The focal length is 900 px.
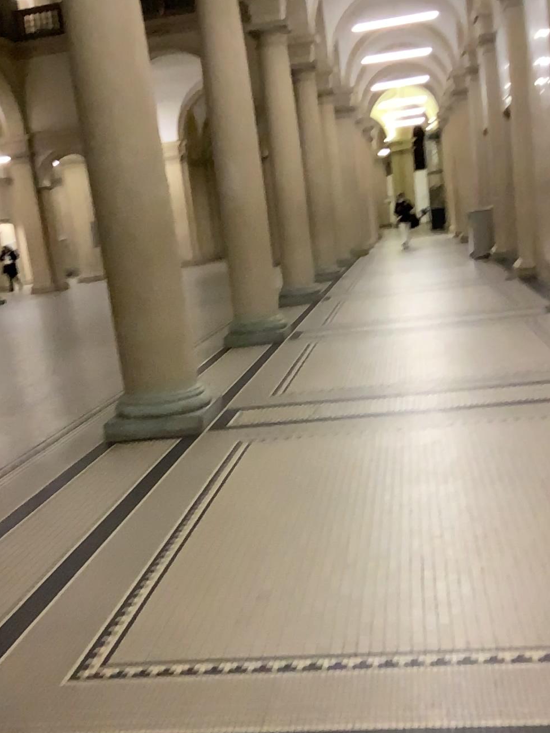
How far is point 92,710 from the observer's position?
8.79 ft

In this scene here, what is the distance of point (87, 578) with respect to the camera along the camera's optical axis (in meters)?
3.82

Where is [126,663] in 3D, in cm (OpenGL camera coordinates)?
(-50, -100, -296)

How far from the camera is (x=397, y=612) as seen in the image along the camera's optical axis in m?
3.12

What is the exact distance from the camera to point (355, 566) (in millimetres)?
3573

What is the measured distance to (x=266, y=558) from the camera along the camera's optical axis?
379 centimetres

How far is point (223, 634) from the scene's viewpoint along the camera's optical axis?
10.2 feet

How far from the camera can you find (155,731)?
2518mm

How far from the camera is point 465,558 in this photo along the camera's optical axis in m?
3.54

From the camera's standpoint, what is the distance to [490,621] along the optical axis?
299 centimetres
